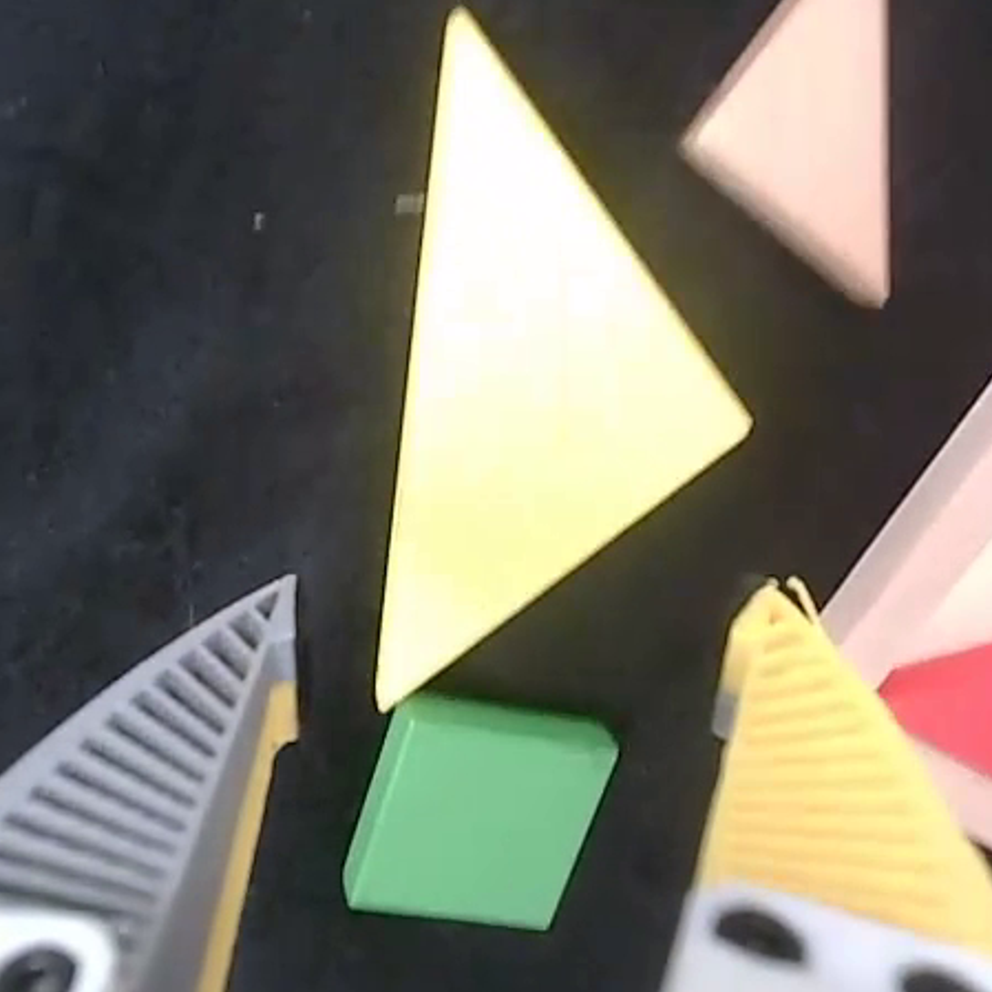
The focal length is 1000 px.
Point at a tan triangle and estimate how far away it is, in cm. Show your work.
Position in the image: (814, 127)
Endpoints: (690, 124), (886, 122)
Size in pixels = sqrt((886 - 690)^2 + (124 - 122)^2) = 196 px
Physical size: about 2.6 cm
Depth = focal length * physical size / size in pixels = 1000 * 2.6 / 196 = 13.3 cm
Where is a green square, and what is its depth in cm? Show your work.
Position in the image: (478, 805)
Endpoints: (366, 797), (586, 833)
Size in pixels = sqrt((586 - 366)^2 + (833 - 797)^2) = 223 px
Physical size: about 3.4 cm
Depth = focal length * physical size / size in pixels = 1000 * 3.4 / 223 = 15.2 cm
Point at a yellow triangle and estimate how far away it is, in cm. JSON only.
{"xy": [553, 378], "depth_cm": 13.5}
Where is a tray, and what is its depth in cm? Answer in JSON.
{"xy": [982, 571], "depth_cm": 15.1}
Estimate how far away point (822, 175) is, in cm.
13.2
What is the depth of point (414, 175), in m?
0.131
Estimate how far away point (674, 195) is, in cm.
13.2
